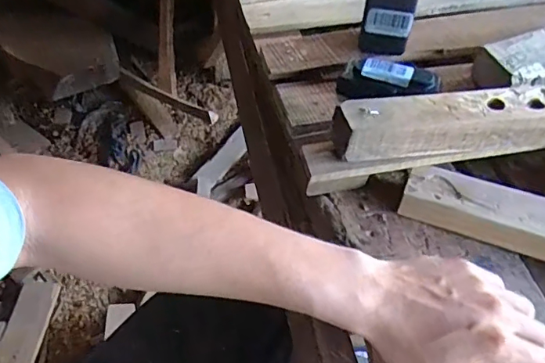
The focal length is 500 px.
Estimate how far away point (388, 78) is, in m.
0.53
